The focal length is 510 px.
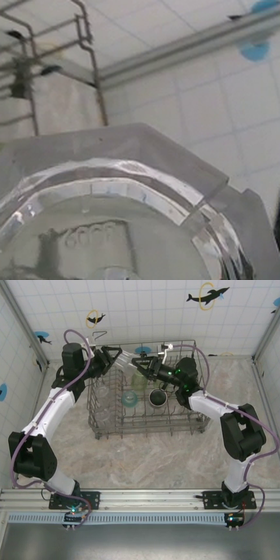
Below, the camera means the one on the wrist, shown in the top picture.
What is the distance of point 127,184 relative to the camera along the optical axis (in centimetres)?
10.3

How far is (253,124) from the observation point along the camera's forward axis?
83.3cm

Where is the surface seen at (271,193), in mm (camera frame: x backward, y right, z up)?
(-812, 199, -80)

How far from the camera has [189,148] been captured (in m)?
0.872

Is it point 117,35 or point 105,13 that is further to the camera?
point 117,35

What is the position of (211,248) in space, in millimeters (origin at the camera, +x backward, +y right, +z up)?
(-102, 13, -20)

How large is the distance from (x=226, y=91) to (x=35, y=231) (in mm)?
777

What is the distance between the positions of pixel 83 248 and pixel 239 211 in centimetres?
3.2

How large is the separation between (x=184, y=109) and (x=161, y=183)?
78.6cm

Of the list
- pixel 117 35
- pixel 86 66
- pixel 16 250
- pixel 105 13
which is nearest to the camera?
pixel 16 250

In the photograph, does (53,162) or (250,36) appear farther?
(250,36)

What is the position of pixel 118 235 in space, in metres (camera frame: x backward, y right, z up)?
(-0.106, -0.005, -0.019)

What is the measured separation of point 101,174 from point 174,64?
793 millimetres

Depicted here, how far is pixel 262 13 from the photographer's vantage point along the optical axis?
81.3 centimetres

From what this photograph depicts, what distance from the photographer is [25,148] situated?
0.102m

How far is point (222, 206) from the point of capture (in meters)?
0.100

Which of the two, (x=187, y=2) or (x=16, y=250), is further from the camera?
(x=187, y=2)

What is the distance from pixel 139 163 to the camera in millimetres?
102

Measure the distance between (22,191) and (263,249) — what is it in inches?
1.81

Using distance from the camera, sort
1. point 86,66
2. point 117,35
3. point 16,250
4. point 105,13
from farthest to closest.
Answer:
1. point 86,66
2. point 117,35
3. point 105,13
4. point 16,250

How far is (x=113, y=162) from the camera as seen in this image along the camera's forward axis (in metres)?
0.102

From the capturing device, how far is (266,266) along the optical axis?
0.313 ft
